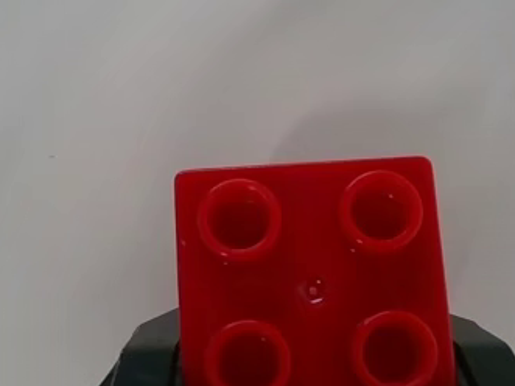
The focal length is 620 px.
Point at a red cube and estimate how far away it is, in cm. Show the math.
Position in the image: (315, 290)
Endpoints: (178, 304), (446, 287)
Size in the image = sqrt((446 - 178)^2 + (304 - 287)^2) = 269 px
Actual size: about 3.3 cm
Depth = focal length * actual size / size in the image = 620 * 3.3 / 269 = 7.6 cm
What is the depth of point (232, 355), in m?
0.074
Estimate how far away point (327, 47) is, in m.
0.121
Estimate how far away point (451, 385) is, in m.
0.075
